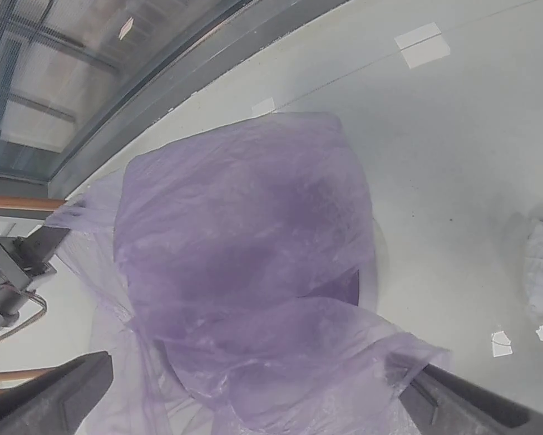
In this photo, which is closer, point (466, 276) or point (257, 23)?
point (466, 276)

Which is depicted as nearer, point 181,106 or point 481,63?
point 481,63

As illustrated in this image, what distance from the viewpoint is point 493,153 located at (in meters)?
0.31

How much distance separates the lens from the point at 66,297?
862 millimetres

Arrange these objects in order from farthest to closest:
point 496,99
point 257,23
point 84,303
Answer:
point 84,303, point 257,23, point 496,99

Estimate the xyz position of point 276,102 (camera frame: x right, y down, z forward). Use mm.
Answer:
(9, -192, 464)

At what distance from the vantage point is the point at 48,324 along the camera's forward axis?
36.52 inches

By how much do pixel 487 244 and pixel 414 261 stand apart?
9.5 cm

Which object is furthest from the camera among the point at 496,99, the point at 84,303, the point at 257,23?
the point at 84,303

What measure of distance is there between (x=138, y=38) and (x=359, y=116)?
0.50m

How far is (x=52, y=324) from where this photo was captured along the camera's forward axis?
904mm

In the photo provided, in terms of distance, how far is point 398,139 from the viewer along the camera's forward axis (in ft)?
1.23

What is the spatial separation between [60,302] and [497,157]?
127.9 cm

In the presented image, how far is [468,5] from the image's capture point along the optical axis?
0.32m

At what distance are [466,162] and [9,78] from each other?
0.91 meters

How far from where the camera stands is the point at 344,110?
41.0 centimetres

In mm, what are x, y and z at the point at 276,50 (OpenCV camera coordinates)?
(13, -296, 471)

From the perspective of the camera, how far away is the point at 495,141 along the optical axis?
0.31 meters

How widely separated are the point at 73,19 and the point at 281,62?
1.382ft

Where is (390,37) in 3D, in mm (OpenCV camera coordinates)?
(183, -269, 376)

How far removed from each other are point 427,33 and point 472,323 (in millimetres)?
396

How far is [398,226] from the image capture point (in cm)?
36.7

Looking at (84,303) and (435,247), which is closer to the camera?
(435,247)
